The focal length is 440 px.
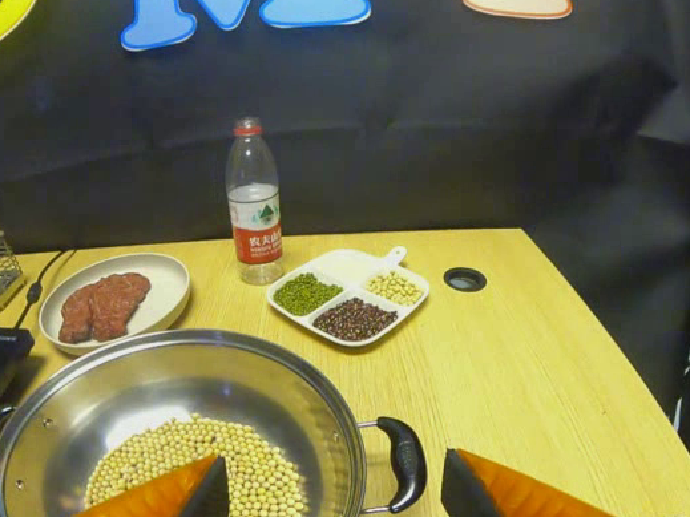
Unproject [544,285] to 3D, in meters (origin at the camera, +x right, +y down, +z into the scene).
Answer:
(0.264, 0.036, 0.520)

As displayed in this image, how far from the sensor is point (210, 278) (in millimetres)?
572

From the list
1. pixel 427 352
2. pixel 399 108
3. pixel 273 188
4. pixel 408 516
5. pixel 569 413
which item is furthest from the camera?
pixel 399 108

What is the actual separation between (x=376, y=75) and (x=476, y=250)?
320 mm

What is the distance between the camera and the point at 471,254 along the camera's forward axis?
60.2 cm

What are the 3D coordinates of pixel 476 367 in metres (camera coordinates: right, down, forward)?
(0.131, 0.120, 0.393)

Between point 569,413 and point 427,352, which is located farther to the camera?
point 427,352

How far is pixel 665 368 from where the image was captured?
2.276 feet

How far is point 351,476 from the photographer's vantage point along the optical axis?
8.90 inches

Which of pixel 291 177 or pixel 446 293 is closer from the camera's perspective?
pixel 446 293

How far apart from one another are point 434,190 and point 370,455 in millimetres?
460

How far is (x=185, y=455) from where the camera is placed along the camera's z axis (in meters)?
0.298

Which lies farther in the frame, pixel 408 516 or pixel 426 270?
pixel 426 270

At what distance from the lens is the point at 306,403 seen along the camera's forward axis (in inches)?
11.55

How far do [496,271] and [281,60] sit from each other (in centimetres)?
43.8

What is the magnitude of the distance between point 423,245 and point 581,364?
0.320 m

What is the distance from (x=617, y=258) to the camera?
65.9 cm

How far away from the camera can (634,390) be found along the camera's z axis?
1.108 ft

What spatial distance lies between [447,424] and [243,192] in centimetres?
35.7

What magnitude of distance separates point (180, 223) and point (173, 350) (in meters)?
0.373

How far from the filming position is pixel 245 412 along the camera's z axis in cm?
33.0

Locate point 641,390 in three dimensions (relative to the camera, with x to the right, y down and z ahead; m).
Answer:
(0.303, 0.143, 0.336)

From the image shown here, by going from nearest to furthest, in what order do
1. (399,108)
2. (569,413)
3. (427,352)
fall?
(569,413)
(427,352)
(399,108)
